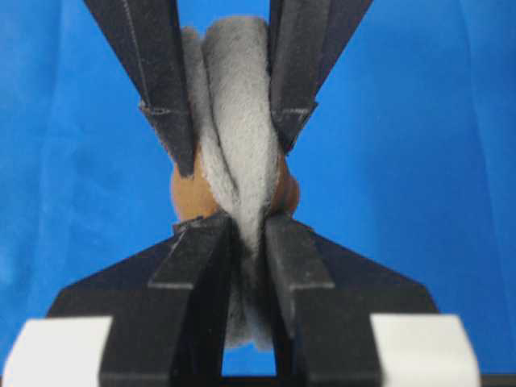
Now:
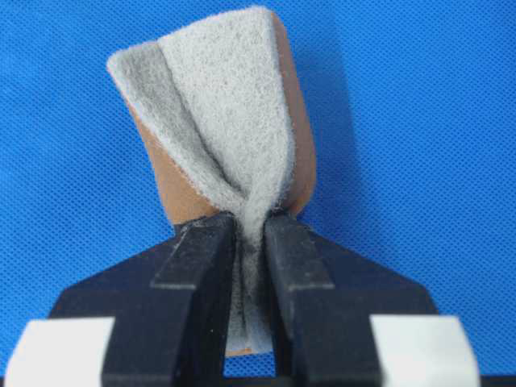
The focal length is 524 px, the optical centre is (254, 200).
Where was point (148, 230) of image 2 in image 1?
hidden
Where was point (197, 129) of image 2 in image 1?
hidden
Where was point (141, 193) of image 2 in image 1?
hidden
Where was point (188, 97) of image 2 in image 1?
hidden
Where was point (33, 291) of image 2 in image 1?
hidden
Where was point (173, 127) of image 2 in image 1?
hidden
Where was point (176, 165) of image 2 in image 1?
hidden
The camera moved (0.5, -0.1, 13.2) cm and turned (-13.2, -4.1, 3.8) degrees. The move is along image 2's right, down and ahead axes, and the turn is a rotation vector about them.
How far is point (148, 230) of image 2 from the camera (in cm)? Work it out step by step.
Same point in image 1: hidden, so can't triangulate
Estimated depth ~ 17.1 cm
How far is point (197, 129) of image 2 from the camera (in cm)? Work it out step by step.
Same point in image 1: hidden, so can't triangulate
Estimated depth ~ 15.9 cm
